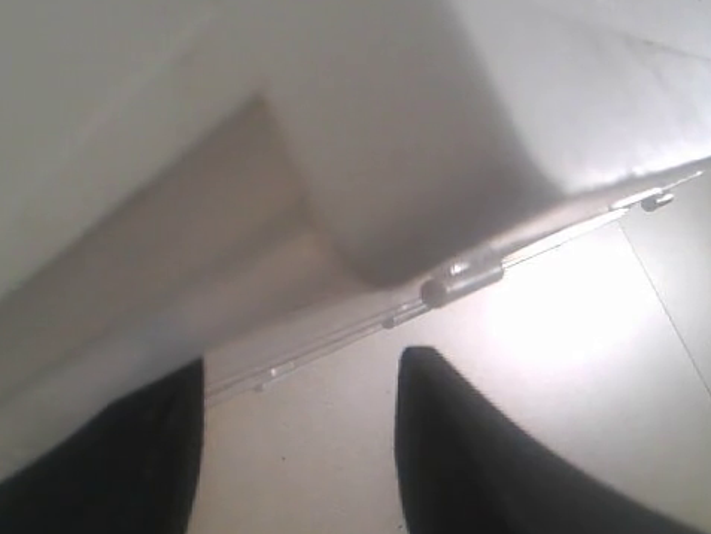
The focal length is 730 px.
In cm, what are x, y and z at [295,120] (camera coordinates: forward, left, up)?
(6.3, 0.5, 1.3)

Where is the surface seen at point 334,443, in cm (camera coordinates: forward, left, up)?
(37.9, 1.1, -9.0)

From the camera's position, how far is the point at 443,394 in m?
0.10

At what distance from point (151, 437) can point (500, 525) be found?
0.04 meters

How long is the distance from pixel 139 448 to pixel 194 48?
4.4 cm

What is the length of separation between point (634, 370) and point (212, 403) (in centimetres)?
48.1

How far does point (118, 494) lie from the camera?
7.2cm

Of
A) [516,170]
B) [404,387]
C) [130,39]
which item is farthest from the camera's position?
[404,387]

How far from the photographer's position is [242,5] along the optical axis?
0.214ft

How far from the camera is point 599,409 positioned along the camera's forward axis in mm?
606

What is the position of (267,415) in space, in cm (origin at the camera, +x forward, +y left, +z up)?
(35.2, 4.2, -7.1)

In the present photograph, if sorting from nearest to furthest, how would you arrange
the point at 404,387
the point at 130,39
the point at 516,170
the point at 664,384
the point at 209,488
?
the point at 516,170 < the point at 130,39 < the point at 404,387 < the point at 209,488 < the point at 664,384

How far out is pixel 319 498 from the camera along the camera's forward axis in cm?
35.6

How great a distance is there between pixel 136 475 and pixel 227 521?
0.25 meters

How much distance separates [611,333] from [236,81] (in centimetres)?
67.6

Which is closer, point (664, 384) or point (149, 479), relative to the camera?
point (149, 479)

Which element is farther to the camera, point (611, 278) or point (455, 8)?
point (611, 278)

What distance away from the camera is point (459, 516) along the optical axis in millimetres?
88

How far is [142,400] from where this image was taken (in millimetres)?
93

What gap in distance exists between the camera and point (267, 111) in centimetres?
6.5

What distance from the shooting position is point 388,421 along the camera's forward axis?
0.42m

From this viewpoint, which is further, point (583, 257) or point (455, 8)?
point (583, 257)

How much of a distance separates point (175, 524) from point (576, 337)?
0.58 meters
